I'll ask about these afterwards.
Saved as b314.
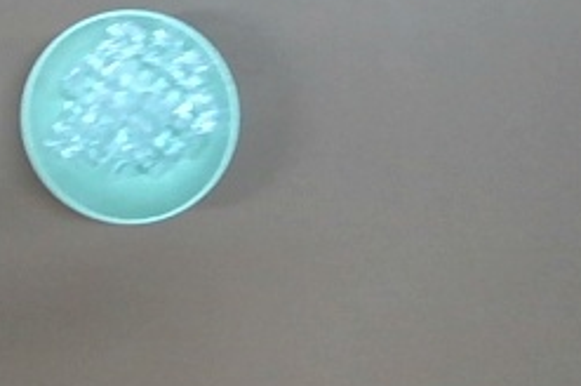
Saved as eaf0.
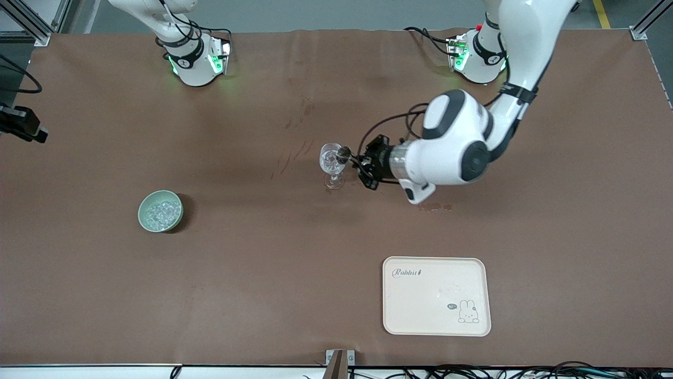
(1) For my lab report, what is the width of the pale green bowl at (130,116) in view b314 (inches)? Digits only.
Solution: 5.6
